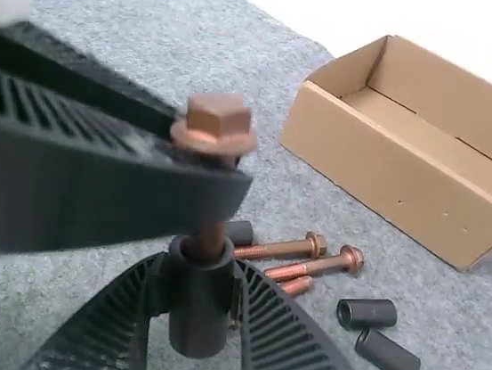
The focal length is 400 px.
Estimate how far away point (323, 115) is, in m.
0.328
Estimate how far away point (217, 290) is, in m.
0.118
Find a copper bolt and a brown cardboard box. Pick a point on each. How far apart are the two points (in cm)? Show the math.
Copper bolt: at (350, 259), depth ≈ 28.5 cm
Brown cardboard box: at (393, 121), depth ≈ 43.8 cm
Offset across the image ≈ 15.7 cm
Depth offset = 43.8 - 28.5 = 15.3 cm
Total distance = √(offset across the image² + depth offset²) = √(15.7² + 15.3²) = 21.9 cm
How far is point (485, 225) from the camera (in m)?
0.279
